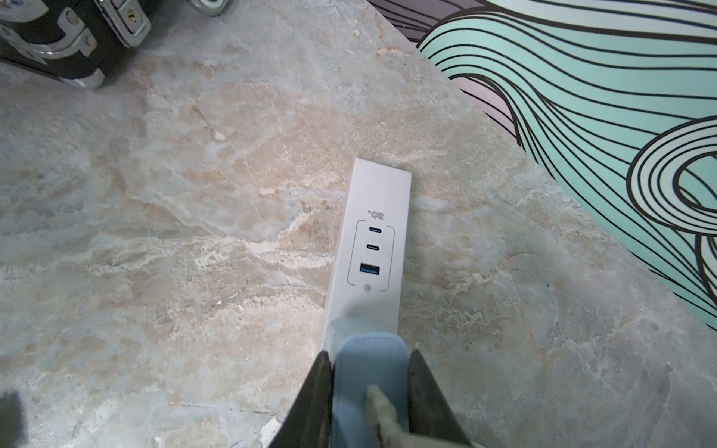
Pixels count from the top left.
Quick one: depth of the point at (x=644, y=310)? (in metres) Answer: About 0.251m.
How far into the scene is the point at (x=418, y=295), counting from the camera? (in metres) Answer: Roughly 0.195m from the viewpoint.
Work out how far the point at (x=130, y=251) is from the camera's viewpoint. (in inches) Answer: The point at (x=130, y=251) sits about 6.3in away.
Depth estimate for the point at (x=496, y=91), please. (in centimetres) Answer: Maybe 27.2cm.
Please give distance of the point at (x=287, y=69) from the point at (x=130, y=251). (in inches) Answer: Roughly 7.0in in a straight line.
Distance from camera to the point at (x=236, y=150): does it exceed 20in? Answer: No.
